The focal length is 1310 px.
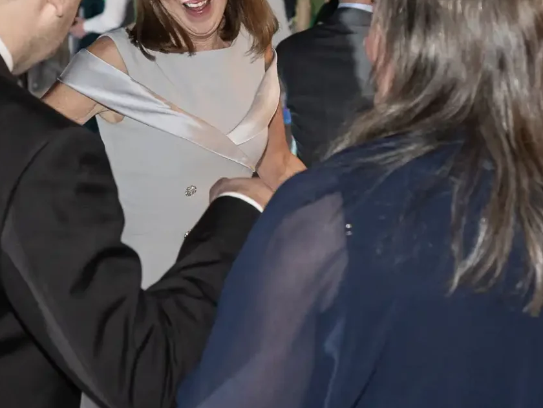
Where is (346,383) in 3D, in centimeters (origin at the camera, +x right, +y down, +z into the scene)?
(7, 17, 122)

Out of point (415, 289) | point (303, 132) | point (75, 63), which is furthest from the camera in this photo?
point (303, 132)

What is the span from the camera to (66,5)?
56.3 inches

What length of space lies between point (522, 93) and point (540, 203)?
102 mm

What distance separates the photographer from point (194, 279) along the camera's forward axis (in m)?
1.39

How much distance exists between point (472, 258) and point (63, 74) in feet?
4.07

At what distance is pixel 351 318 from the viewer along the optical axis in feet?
3.95

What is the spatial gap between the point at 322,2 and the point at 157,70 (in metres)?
4.83

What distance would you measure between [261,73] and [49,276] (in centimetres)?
120

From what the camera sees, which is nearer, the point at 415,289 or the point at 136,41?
the point at 415,289

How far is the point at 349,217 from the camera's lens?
1.19 metres

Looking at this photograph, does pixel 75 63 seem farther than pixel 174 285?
Yes

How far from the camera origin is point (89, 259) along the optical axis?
4.15ft

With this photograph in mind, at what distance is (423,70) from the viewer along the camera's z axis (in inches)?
48.6

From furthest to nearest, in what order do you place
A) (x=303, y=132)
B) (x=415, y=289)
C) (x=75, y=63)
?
(x=303, y=132), (x=75, y=63), (x=415, y=289)

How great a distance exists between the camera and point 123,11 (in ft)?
24.4

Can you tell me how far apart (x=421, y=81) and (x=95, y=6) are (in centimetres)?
676

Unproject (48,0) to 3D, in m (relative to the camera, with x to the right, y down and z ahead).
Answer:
(-0.24, -0.22, 1.41)

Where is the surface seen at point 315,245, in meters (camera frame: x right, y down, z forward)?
(0.04, 0.04, 1.19)

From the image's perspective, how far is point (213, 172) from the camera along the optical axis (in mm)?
2280

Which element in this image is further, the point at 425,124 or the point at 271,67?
the point at 271,67

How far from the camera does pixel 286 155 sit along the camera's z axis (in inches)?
96.3

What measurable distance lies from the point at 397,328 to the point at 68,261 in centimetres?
32
